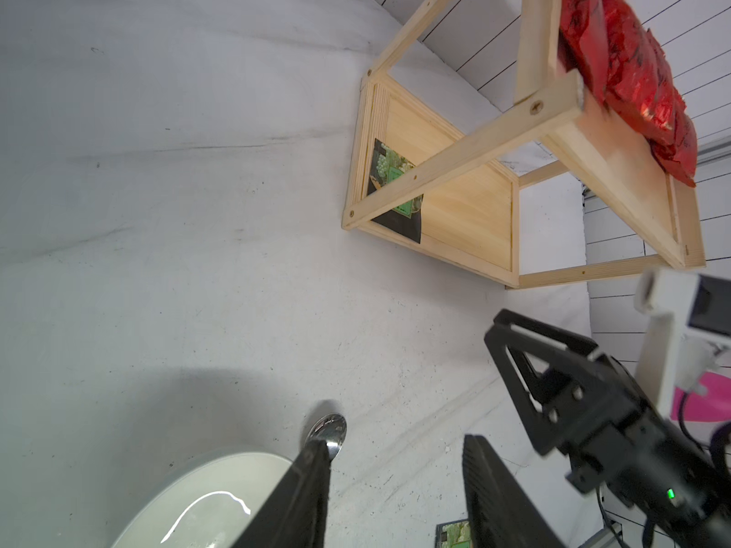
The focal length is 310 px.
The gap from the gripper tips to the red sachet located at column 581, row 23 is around 9 in.
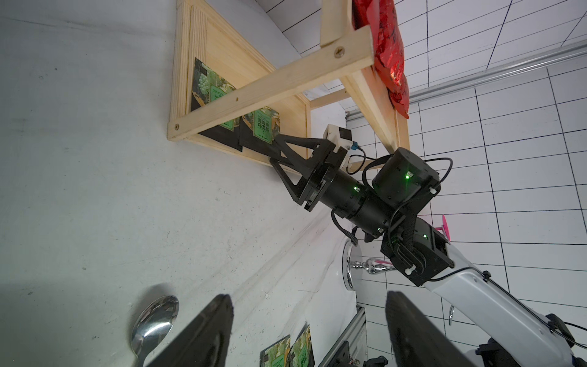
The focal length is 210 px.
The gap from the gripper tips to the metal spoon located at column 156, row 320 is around 7 in.
